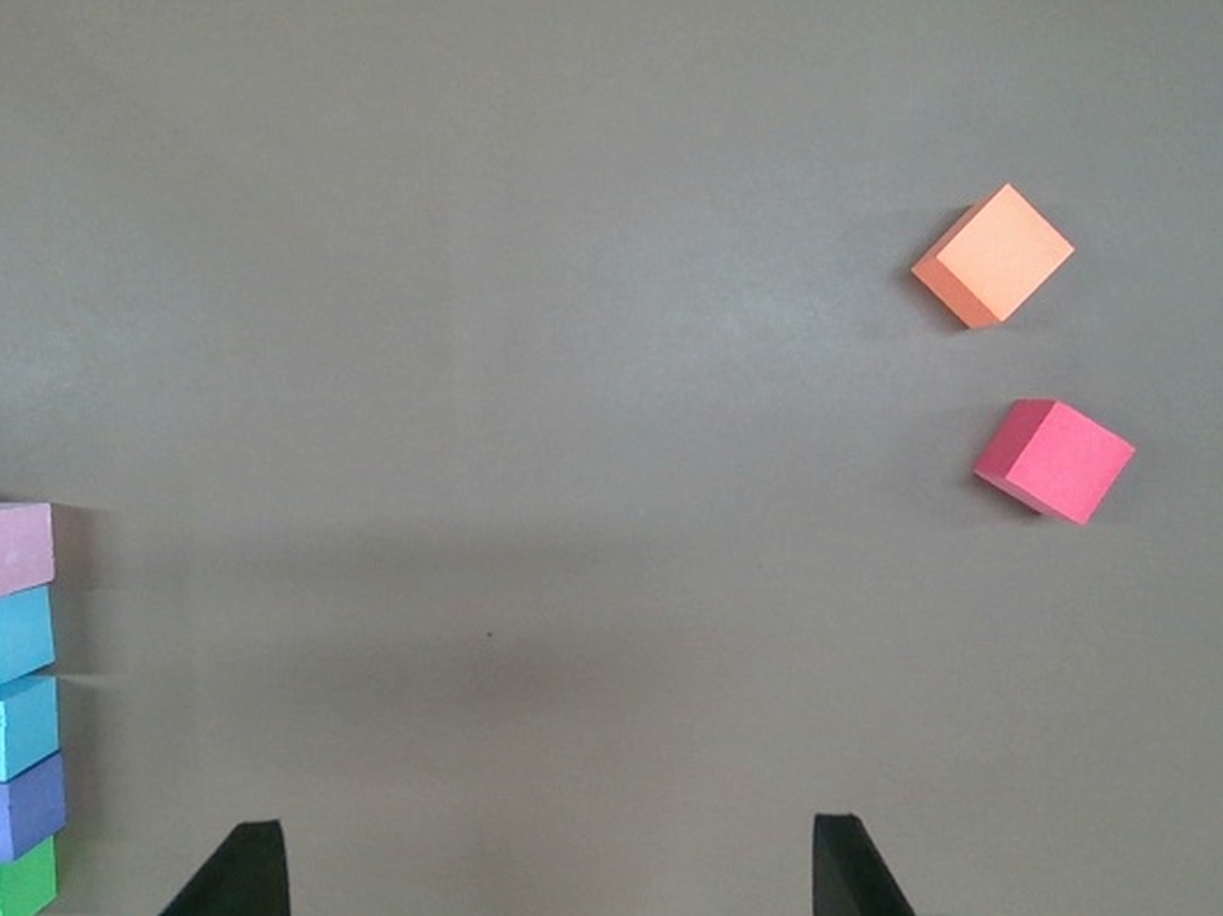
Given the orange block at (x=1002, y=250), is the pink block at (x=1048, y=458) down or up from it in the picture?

down

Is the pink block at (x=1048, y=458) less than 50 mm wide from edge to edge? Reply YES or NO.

NO

